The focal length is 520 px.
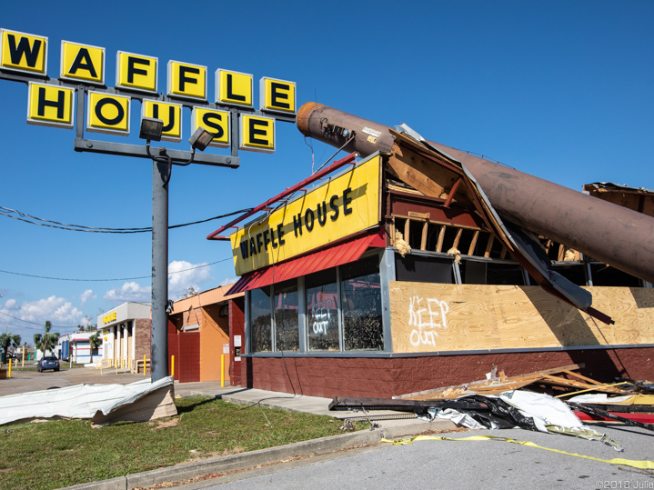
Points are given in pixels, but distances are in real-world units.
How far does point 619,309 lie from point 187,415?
9.50 meters

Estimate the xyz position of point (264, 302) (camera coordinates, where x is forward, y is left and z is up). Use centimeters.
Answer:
(1485, 179, -163)

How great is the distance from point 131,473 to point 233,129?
9008mm

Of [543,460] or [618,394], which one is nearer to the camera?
[543,460]

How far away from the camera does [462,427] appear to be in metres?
7.91

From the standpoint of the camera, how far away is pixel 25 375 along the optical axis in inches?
1533

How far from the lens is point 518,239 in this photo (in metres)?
9.95

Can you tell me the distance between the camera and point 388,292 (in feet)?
31.3

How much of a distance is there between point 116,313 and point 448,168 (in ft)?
121

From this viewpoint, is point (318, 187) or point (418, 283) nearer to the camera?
point (418, 283)

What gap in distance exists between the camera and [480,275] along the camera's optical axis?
11003 mm

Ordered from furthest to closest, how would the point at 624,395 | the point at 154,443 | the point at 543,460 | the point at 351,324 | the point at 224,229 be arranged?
the point at 224,229, the point at 351,324, the point at 624,395, the point at 154,443, the point at 543,460

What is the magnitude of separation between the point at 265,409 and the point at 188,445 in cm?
345

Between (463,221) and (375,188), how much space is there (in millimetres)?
2235

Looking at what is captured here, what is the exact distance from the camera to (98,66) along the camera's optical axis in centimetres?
1192

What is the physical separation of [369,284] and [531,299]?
349 cm

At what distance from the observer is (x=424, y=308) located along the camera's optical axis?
9.80 meters

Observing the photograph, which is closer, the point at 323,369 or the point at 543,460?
the point at 543,460

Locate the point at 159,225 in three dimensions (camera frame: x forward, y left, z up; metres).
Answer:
(11.00, 3.51, 0.40)

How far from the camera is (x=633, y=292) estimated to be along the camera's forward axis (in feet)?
38.3

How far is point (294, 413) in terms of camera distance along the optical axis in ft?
30.9

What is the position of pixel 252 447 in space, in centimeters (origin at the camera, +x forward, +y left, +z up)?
(668, 96, -260)

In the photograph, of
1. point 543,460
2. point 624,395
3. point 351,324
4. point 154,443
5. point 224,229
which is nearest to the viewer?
point 543,460
